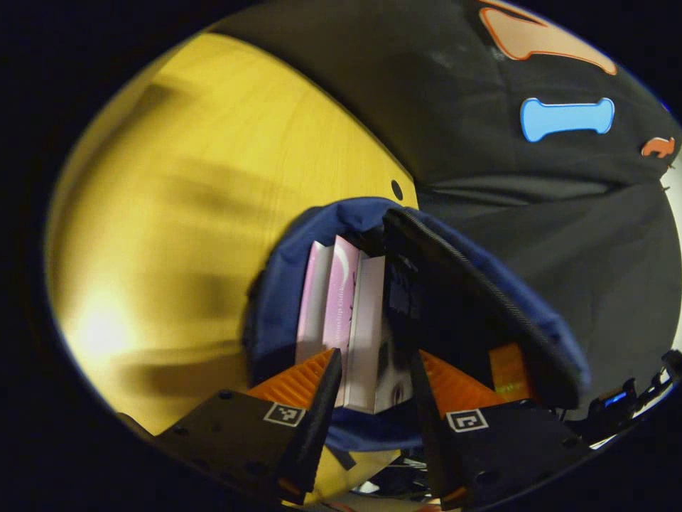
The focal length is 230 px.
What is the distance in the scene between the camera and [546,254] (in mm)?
433

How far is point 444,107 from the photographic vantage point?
12.41 inches

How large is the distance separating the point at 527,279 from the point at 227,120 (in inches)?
30.77

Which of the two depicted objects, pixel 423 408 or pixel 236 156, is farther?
pixel 236 156

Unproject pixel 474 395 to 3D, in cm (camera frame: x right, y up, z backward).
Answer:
(5.4, -7.0, -6.8)

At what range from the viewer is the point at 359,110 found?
1.232ft

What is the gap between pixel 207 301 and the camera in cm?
16.3

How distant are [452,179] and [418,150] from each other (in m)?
0.158

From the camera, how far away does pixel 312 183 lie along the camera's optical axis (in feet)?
0.929

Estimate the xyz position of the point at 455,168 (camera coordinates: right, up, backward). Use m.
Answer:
(0.285, 0.264, -0.496)

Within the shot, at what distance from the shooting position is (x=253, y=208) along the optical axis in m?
0.213

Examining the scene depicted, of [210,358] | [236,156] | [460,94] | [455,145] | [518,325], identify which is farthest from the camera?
[455,145]

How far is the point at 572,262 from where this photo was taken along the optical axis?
40.1cm

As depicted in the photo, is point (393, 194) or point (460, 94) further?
point (393, 194)

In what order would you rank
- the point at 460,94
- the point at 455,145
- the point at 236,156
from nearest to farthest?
the point at 236,156 < the point at 460,94 < the point at 455,145

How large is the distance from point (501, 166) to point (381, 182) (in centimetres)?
33.1

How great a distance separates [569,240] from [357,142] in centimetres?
62.4

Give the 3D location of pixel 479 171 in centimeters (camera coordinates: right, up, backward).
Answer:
(35.3, 25.9, -48.0)

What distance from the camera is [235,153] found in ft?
0.651

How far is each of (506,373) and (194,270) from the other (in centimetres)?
22.4

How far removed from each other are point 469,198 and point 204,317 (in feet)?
2.399

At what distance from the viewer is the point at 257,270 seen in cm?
20.6
